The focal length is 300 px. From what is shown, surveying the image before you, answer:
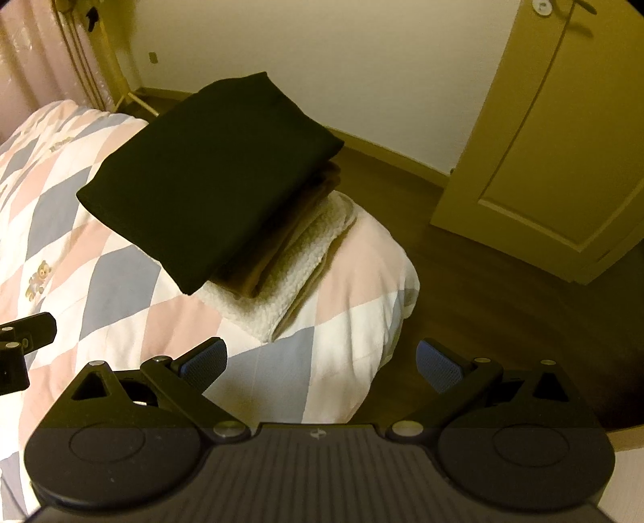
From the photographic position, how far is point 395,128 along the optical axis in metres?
1.199

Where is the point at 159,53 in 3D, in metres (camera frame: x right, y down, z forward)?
(-1.012, -1.386, 1.345)

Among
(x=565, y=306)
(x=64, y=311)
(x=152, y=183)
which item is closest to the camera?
(x=152, y=183)

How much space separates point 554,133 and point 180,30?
1826 millimetres

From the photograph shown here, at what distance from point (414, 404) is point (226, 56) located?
5.836 ft

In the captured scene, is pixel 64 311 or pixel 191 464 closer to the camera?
pixel 191 464

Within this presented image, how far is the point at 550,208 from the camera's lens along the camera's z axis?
0.831 meters

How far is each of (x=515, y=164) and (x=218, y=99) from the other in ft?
2.943

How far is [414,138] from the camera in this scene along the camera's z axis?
1.188 m

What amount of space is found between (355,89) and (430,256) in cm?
77.7

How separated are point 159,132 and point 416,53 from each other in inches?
40.14

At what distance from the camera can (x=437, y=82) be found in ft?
3.039

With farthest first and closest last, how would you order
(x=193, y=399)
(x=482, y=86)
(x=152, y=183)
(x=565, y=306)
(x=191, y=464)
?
(x=565, y=306) > (x=482, y=86) > (x=152, y=183) > (x=193, y=399) > (x=191, y=464)

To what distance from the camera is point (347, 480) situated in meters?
0.042

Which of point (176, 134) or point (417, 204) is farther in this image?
point (417, 204)

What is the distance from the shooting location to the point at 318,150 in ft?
0.974

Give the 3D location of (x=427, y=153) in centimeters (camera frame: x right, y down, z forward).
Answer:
(49.0, -52.8, 121.9)

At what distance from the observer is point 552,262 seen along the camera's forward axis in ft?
3.292

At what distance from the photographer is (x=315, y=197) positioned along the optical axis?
0.329 m

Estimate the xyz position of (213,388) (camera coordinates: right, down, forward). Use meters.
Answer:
(-0.113, 0.128, 0.296)

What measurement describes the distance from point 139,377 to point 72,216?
55.6 centimetres

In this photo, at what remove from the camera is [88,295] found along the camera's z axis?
0.361 meters

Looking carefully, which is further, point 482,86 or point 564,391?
point 482,86
